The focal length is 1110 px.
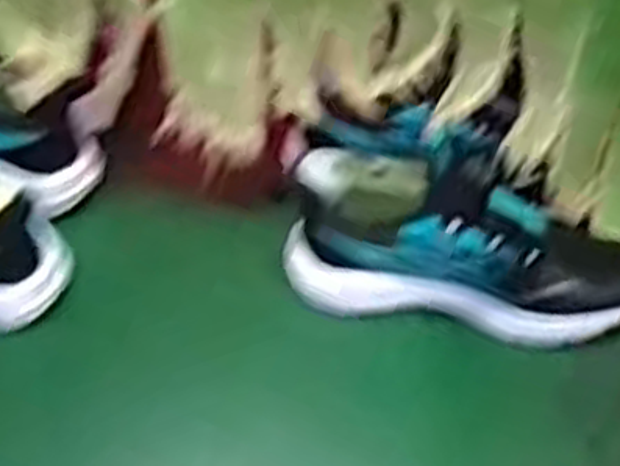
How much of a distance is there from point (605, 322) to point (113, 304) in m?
0.37

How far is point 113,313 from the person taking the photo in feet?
2.75

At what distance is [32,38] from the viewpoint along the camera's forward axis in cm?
79.8

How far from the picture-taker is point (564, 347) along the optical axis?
814 mm

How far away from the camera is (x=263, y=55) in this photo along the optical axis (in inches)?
31.00

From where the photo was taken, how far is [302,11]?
762 mm

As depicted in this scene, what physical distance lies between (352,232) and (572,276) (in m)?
0.16

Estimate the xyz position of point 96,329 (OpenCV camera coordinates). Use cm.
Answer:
(-16.0, 7.2, 82.5)

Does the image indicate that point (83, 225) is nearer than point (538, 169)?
No

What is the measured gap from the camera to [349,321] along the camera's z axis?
2.800ft

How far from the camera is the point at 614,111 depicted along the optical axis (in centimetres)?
77.0

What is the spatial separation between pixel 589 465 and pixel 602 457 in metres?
0.01

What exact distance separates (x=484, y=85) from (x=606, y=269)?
0.537ft

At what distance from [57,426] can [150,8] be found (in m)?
0.29

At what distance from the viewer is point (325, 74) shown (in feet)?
2.58

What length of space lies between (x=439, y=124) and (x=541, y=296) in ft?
0.47

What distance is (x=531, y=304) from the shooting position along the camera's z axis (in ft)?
2.60

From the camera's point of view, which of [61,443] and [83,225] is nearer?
[61,443]

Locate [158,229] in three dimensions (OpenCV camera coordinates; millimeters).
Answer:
(-120, -3, 882)

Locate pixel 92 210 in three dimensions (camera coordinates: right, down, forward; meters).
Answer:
(-0.172, -0.017, 0.884)
